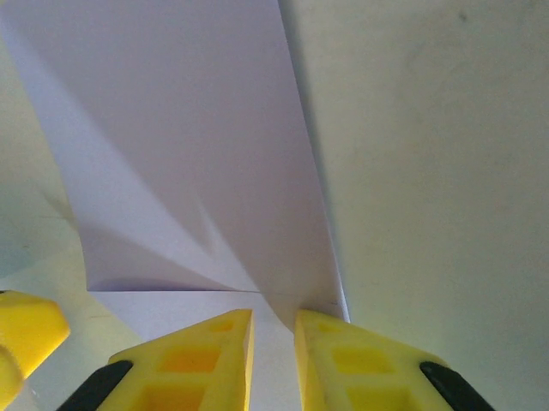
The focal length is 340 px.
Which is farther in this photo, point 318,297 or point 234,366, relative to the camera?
point 318,297

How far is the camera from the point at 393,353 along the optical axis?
6.8 centimetres

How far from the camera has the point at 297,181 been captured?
0.078m

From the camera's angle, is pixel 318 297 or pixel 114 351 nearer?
pixel 318 297

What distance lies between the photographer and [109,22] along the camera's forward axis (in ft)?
0.285

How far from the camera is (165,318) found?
122 millimetres

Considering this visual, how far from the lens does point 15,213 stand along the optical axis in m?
0.147

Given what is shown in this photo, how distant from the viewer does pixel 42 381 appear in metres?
0.206

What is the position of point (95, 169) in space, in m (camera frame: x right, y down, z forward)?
(-0.058, -0.012, 0.110)

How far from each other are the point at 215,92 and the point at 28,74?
74 mm

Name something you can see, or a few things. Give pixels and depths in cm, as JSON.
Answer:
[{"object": "paper", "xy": [198, 154], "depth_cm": 8.8}]

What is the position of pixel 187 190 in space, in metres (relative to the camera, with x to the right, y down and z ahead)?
(-0.024, -0.004, 0.095)

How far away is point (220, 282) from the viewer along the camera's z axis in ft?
0.334

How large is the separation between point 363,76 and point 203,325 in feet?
0.214

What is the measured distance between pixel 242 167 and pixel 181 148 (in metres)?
0.019

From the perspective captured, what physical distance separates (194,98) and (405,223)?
5.7 cm

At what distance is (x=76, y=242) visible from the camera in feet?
0.432

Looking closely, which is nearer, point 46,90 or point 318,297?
point 318,297
